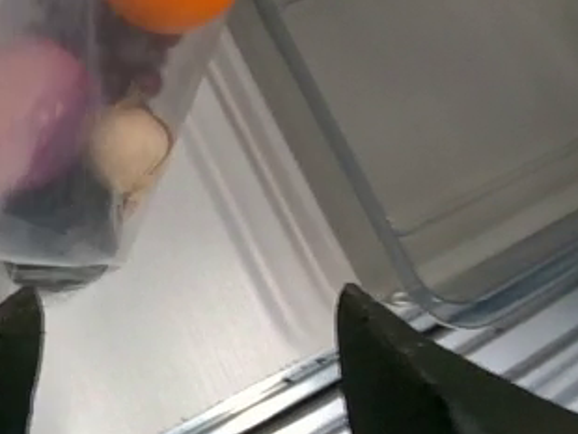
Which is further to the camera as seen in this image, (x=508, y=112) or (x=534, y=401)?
(x=508, y=112)

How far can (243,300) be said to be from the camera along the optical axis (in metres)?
0.44

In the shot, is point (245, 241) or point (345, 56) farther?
point (345, 56)

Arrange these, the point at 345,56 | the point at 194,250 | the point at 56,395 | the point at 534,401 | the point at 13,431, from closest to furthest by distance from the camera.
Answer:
the point at 534,401
the point at 13,431
the point at 56,395
the point at 194,250
the point at 345,56

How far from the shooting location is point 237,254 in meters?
0.45

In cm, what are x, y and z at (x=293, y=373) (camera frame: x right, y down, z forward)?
(0.2, 9.3, 44.0)

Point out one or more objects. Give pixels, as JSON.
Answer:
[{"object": "purple round fruit", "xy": [19, 112]}]

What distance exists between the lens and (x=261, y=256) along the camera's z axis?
45.2 centimetres

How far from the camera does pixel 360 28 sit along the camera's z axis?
1.752 feet

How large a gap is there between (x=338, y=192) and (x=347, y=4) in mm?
180

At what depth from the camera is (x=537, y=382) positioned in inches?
20.14

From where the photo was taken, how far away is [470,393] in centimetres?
9.4

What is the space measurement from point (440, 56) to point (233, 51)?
6.51 inches

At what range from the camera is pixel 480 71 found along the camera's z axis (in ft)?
1.87

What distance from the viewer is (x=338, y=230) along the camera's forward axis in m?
0.45

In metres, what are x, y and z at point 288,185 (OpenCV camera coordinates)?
(-0.002, -0.021, 0.473)

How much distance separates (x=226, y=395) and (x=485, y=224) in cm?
22.8

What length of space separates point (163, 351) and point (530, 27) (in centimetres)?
39.8
